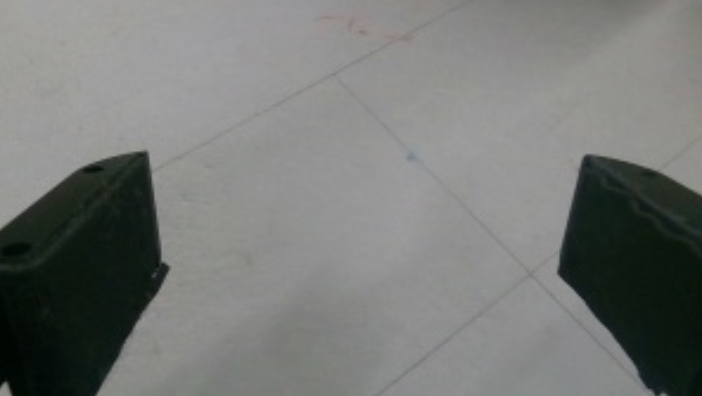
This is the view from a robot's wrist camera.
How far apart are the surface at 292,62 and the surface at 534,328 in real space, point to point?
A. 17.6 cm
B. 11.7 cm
B
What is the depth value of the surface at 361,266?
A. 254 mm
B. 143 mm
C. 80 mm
B
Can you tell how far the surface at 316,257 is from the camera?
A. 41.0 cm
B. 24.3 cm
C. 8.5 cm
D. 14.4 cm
D
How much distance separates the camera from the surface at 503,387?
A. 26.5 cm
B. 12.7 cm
B
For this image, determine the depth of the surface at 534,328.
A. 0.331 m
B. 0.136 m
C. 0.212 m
B
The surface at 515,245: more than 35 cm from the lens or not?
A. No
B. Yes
A
